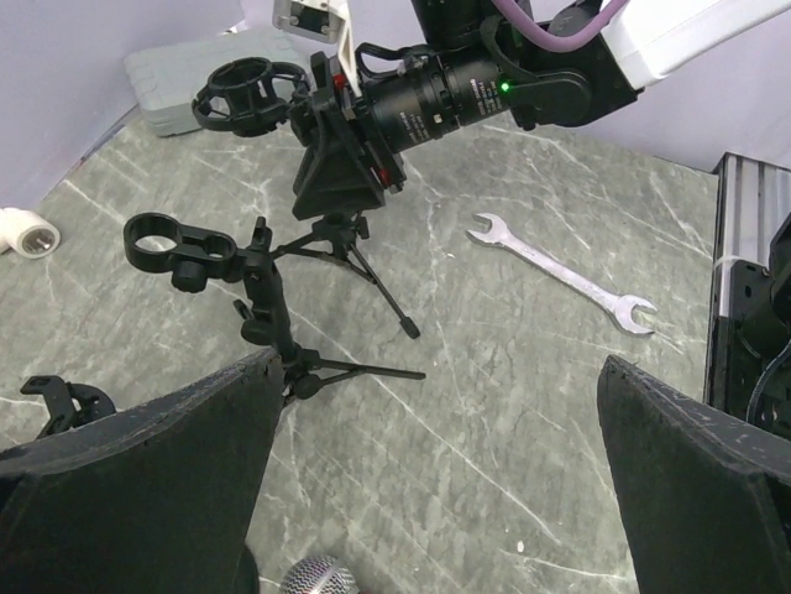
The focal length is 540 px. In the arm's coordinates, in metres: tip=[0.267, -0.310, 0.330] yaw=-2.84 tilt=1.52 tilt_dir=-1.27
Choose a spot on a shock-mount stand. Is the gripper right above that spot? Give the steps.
Shock-mount stand: at (207, 256)
Going straight down, the gripper lands at: (422, 570)
Offset right in the picture ≈ -0.129 m
Offset up in the picture ≈ 0.118 m
Picture right, in the arm's axes = (cos(yaw), sin(yaw)) = (cos(-2.84), sin(-2.84)) = (-0.955, -0.297)
Picture up, in the arm's axes = (-sin(yaw), cos(yaw)) = (0.297, -0.955)
Move = offset right × picture right + offset up × picture up = -0.129 × (-0.955, -0.297) + 0.118 × (0.297, -0.955) = (0.158, -0.074) m
Goal = tip + move = (0.267, -0.310) + (0.158, -0.074) = (0.425, -0.384) m
Distance to move = √(0.158² + (-0.074)²) = 0.174 m
Lined up (within 0.02 m)? 0.174 ≥ 0.02, so no
